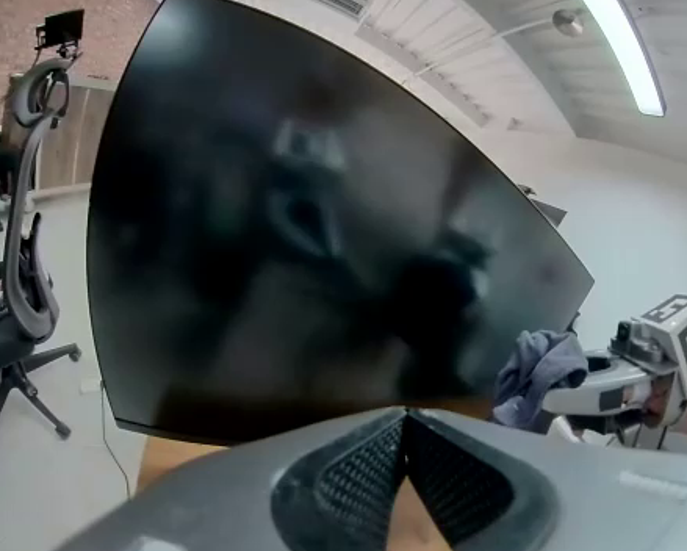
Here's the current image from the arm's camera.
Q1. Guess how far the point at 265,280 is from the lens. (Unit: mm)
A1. 154

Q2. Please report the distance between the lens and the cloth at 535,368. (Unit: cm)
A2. 13.6

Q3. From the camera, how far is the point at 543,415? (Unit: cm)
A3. 13.4

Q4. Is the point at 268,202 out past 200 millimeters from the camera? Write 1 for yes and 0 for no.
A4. 0

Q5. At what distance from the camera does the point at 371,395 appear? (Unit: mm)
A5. 211

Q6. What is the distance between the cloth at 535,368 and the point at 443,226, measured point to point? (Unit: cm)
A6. 13.7

